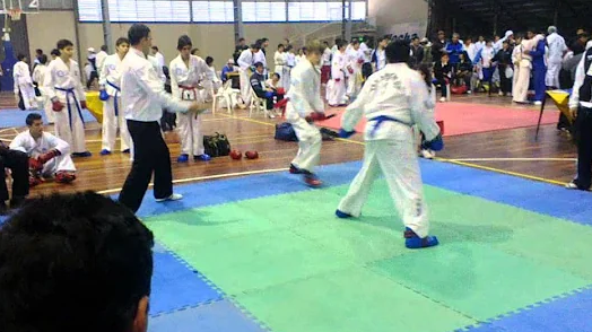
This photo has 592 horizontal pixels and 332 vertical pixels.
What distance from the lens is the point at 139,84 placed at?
16.9 feet

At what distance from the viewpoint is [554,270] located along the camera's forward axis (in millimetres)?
3942

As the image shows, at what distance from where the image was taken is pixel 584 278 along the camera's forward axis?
3.81 metres

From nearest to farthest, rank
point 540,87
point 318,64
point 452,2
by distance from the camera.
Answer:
point 318,64
point 540,87
point 452,2

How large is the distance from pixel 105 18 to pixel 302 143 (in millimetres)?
13172

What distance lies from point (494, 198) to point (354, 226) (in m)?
1.72

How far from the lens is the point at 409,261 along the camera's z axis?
4114mm

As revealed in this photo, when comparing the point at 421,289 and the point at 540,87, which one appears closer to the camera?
the point at 421,289

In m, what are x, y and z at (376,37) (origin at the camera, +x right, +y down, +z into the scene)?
(3.78, -6.03, 26.51)

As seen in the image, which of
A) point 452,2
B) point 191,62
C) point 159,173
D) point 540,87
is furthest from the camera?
point 452,2

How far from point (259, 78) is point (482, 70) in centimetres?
831

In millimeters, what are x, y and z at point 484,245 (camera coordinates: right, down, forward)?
(1460, 621, 4401)

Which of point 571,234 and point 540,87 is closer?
point 571,234

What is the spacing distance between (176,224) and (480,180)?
3529 millimetres

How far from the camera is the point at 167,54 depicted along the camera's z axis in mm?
24743

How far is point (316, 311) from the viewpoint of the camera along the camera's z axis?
3365 mm

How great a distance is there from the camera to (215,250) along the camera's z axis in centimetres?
438

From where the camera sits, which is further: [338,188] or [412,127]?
[338,188]

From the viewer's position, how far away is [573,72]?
9.92 metres

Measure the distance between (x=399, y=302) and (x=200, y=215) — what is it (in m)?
2.43

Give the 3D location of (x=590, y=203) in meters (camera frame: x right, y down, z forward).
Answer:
(2.83, 0.37, 5.50)

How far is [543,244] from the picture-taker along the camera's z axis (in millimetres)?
4432

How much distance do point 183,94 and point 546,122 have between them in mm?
6929
